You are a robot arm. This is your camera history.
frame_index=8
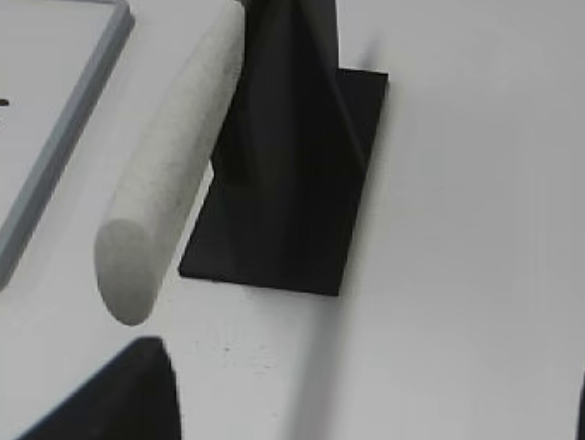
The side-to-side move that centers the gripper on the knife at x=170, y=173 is 6.1cm left.
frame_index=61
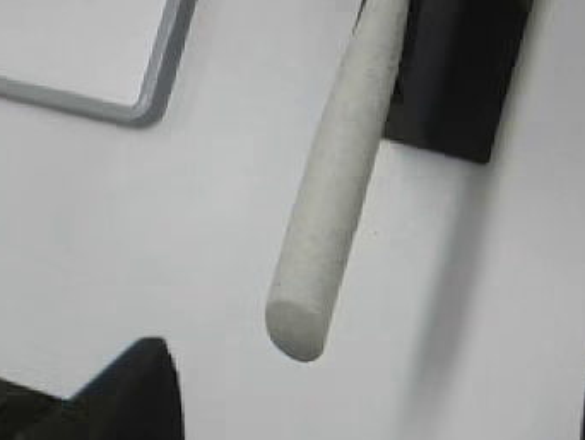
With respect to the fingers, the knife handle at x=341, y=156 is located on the left.
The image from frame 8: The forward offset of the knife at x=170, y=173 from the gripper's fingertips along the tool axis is 13.3cm.
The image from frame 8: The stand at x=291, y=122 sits 27.1cm from the gripper's fingertips.
